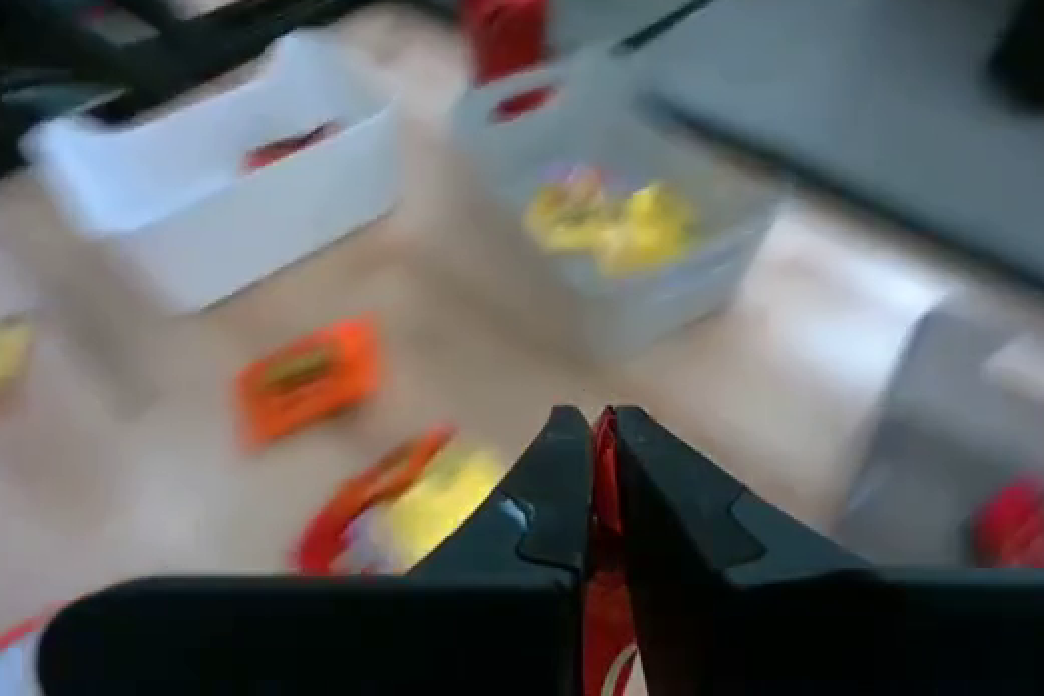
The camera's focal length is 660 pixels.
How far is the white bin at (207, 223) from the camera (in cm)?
37.3
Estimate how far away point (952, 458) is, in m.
0.354
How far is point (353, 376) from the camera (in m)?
0.367
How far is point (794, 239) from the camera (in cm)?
45.8
